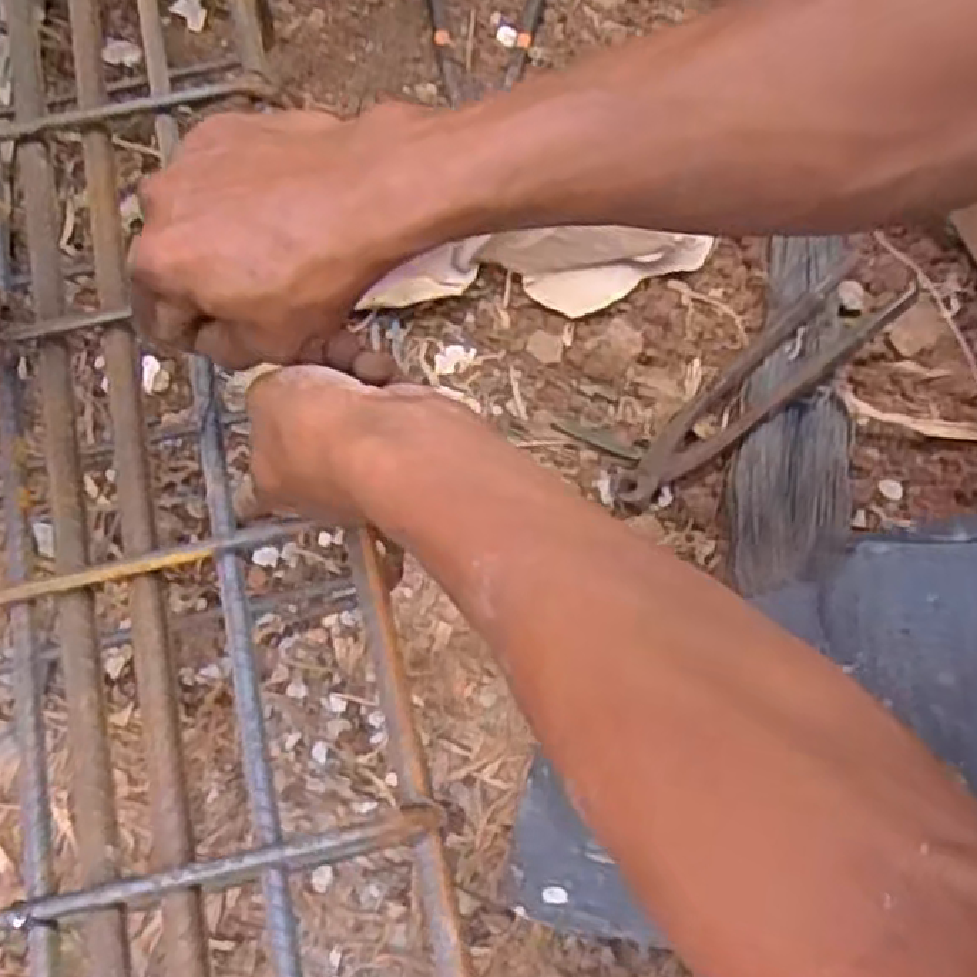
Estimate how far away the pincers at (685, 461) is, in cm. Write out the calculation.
Endpoints: (612, 481), (849, 273)
Real span ≈ 20.2 cm
Span in pixels = √((849 - 612)² + (481 - 273)²) = 315 px
Focal length ≈ 1030 px
Distance = focal length × real span / span in pixels = 1030 × 20.2 / 315 = 66.1 cm
